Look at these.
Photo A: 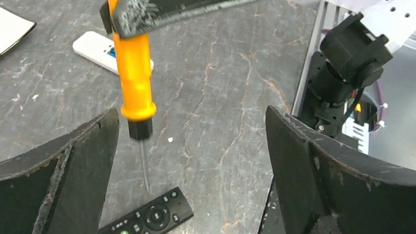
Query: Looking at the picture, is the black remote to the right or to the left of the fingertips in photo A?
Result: left
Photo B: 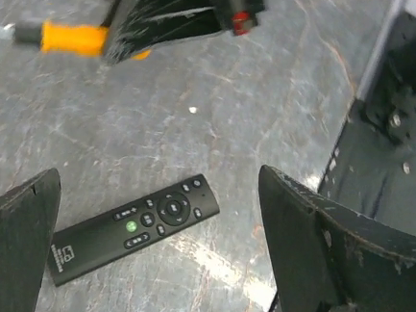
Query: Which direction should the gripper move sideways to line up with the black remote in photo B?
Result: left
